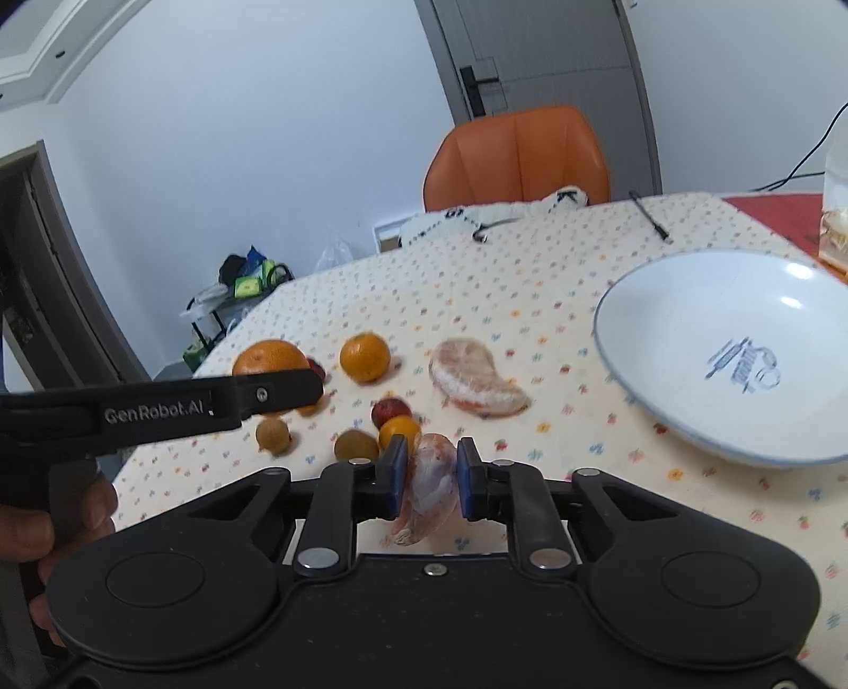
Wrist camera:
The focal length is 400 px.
Width-wise, the medium orange seen at (365, 356) comes in at 40 millimeters.
Between the white bowl seen at (688, 297) and the peeled pomelo segment seen at (431, 485), the more distant from the lens is the white bowl.
For the medium orange seen at (365, 356) versus the brownish round fruit seen at (355, 444), the deeper object is the medium orange.
The Euclidean distance from the peeled pomelo segment seen at (431, 485) to the brownish round fruit seen at (355, 444) measures 110 millimeters.
